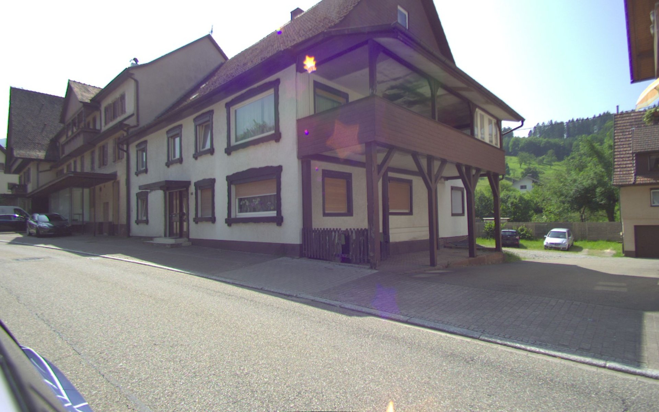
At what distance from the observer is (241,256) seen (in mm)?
11030

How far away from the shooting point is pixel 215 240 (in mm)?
13102

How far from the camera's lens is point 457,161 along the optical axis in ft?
38.1

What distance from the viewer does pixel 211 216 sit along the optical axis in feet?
43.8

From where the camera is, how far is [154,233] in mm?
17217

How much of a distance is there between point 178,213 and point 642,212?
1258 inches

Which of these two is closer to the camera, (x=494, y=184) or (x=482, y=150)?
(x=482, y=150)

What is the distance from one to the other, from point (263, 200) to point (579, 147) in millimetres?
43066

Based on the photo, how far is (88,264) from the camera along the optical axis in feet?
33.8

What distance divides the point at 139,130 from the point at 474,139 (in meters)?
18.5

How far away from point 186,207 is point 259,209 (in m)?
4.74

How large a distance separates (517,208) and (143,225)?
186 ft

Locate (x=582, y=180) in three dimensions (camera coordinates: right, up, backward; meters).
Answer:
(27.91, 2.54, -37.04)

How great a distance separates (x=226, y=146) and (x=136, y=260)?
4.89 m

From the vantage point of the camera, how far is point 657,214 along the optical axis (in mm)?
25001

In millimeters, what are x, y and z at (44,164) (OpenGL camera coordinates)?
(-28340, 3968, -34626)

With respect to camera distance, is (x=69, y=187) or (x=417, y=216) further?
(x=69, y=187)

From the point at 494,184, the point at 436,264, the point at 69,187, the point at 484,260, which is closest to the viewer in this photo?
the point at 436,264

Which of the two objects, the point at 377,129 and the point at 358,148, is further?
the point at 358,148

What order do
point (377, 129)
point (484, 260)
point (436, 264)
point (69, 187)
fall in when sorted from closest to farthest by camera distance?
point (377, 129)
point (436, 264)
point (484, 260)
point (69, 187)

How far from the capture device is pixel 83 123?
2863cm

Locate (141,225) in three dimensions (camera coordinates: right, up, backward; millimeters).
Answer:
(-9977, -1102, -18656)

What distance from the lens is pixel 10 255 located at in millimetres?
12771
